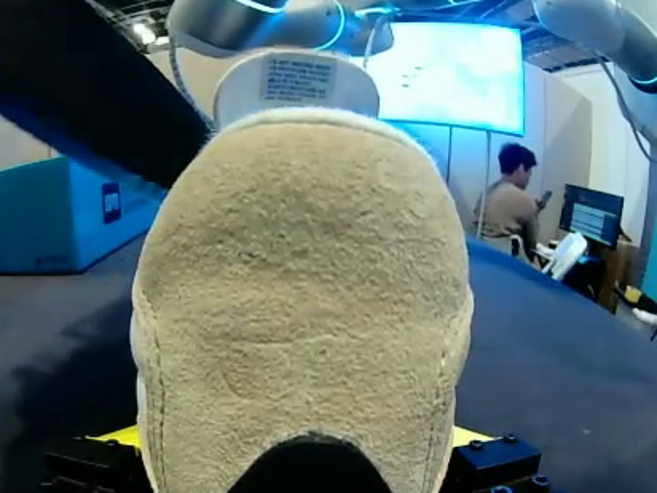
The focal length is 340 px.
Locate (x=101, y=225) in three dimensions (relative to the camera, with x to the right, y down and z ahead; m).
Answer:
(-0.293, -0.037, 0.369)

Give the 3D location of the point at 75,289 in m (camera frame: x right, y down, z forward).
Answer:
(-0.256, 0.036, 0.271)

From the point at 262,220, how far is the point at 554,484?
6.49 inches

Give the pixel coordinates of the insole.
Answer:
(43, 61)

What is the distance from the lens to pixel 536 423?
142 millimetres

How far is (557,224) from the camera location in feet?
7.423

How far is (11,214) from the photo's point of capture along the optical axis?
0.908ft

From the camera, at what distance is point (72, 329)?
198 millimetres

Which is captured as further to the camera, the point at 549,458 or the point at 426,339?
the point at 549,458

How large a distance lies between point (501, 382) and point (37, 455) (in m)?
0.261

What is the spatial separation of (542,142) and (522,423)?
2654 mm

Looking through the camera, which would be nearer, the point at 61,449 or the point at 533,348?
the point at 61,449

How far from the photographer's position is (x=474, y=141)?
188.6 centimetres

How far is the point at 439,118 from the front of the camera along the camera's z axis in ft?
5.762

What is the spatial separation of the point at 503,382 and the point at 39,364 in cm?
30.2

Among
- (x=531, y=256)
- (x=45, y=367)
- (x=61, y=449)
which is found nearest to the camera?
(x=61, y=449)

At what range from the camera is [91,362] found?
6.45 inches

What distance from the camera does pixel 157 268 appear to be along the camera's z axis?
5.8cm
